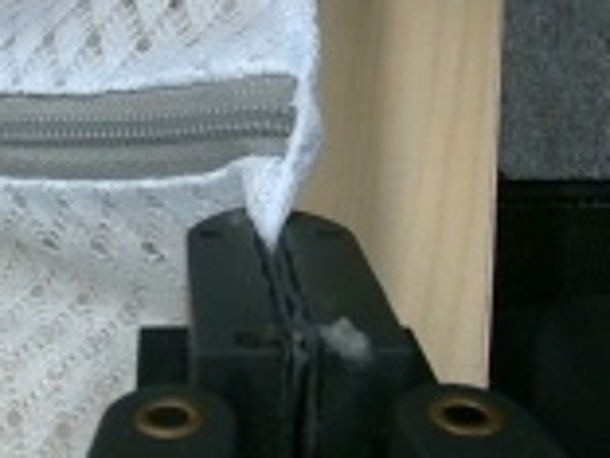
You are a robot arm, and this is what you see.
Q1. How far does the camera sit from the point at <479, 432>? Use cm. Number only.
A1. 6.9

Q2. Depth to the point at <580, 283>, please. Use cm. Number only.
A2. 27.1

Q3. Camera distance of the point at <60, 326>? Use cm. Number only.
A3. 11.8

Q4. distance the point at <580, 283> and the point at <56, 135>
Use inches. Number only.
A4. 7.4

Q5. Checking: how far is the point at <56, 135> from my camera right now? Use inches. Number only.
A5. 5.2

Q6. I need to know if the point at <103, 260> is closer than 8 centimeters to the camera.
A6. no

